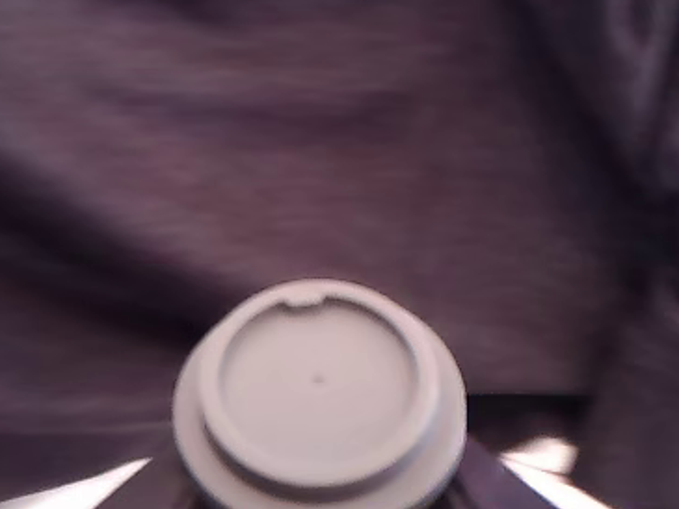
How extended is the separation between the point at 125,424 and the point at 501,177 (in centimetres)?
19.9

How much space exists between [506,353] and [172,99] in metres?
0.207

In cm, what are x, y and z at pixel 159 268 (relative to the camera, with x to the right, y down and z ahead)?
(-7.4, 0.6, 34.2)

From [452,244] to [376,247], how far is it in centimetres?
3.8

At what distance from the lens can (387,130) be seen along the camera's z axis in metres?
0.365

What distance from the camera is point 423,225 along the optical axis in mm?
384

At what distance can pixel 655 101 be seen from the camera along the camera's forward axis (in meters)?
0.355

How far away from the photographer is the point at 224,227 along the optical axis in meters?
0.346

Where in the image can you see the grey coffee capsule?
(319, 422)

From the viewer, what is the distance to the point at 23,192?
0.307 m

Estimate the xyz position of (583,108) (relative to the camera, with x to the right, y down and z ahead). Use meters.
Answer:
(0.105, -0.063, 0.371)

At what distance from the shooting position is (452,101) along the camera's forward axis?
36.9cm

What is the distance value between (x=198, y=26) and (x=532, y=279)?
0.651 feet

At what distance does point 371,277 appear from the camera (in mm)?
380

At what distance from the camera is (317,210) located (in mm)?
363
